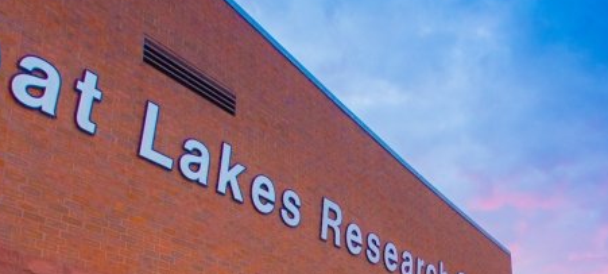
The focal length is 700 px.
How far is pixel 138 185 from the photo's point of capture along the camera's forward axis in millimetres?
9530

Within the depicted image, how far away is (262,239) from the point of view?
1164 cm

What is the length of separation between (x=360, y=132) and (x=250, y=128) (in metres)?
4.88

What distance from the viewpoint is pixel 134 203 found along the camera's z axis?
9.40m

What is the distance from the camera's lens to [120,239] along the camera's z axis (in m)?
9.07

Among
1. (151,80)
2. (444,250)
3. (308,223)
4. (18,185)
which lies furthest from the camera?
(444,250)

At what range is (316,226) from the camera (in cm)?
1343

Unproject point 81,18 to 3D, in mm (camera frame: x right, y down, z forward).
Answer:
(-2770, -1467, 9446)

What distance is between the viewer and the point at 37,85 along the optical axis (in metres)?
8.56

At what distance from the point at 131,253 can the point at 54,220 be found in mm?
1163

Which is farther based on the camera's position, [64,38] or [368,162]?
[368,162]

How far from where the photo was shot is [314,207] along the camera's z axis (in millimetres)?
13556

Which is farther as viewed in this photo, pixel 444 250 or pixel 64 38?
pixel 444 250

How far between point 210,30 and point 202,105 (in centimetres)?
144

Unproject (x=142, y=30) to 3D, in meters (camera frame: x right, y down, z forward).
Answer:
(-2.23, -1.46, 10.36)

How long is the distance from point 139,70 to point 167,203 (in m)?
1.86

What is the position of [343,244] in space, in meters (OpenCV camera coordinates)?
(0.82, 2.24, 14.27)

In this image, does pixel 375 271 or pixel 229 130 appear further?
pixel 375 271

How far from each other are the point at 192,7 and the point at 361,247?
21.0ft

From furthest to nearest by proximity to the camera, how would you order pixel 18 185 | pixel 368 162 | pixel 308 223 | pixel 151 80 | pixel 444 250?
pixel 444 250
pixel 368 162
pixel 308 223
pixel 151 80
pixel 18 185

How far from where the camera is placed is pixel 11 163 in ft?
26.4

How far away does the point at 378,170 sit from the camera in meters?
16.8

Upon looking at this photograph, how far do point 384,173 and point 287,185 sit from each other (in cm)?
501
